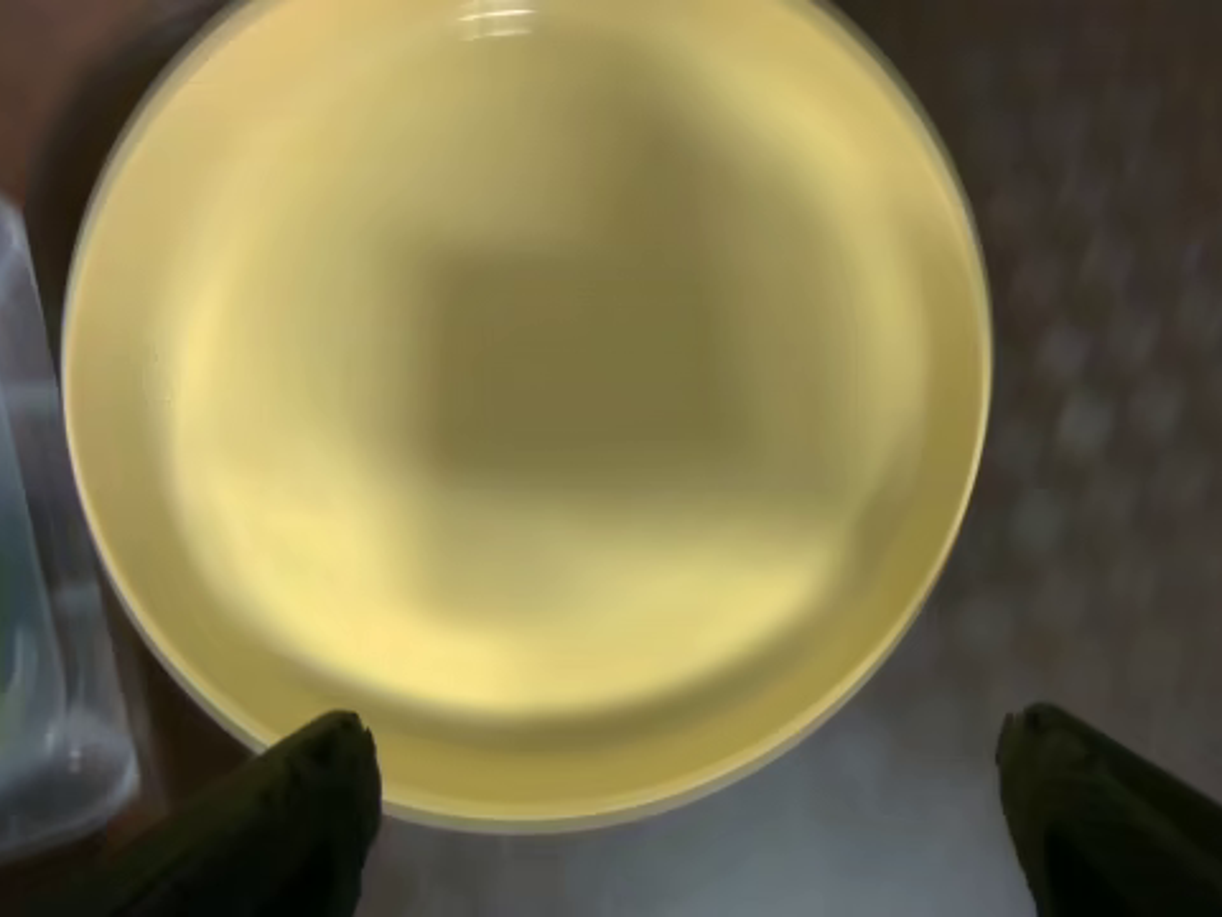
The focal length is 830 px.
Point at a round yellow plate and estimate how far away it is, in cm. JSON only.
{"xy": [528, 319], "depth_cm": 19.0}
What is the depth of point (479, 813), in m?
0.162
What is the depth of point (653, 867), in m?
0.179
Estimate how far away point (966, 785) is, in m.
0.183
